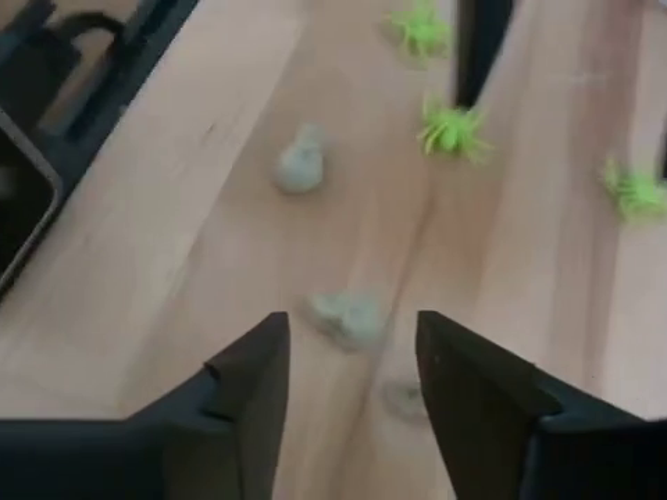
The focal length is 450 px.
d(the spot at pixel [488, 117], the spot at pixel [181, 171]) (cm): 12.0
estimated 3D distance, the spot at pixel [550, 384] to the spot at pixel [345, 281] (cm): 8.4
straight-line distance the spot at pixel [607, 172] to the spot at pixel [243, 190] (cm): 14.1
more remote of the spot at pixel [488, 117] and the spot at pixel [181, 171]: spot at pixel [488, 117]
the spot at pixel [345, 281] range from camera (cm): 14.9
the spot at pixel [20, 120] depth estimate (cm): 11.8
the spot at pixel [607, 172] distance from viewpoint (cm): 18.2
